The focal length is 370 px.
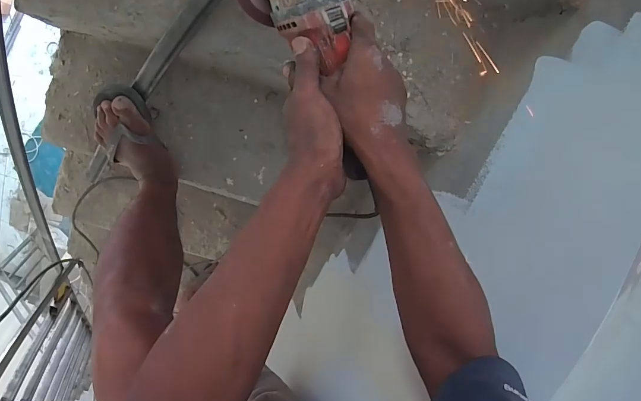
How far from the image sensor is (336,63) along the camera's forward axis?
0.321 m

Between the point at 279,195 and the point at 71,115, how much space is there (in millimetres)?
573

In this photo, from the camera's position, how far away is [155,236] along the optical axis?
16.92 inches

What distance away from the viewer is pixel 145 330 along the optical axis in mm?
276

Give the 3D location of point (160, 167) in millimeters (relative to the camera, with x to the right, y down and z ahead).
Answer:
(-268, -59, 578)

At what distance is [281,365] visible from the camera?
0.931 m

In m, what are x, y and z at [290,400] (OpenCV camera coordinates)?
(-0.044, 0.354, 0.583)

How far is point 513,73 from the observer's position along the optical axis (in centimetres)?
47.3

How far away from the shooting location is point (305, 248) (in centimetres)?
29.5

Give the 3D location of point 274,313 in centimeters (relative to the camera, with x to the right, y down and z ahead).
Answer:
(-3.5, 8.7, 27.1)

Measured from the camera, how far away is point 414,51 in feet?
1.706

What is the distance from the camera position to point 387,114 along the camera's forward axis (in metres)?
0.309

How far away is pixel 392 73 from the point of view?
12.44 inches
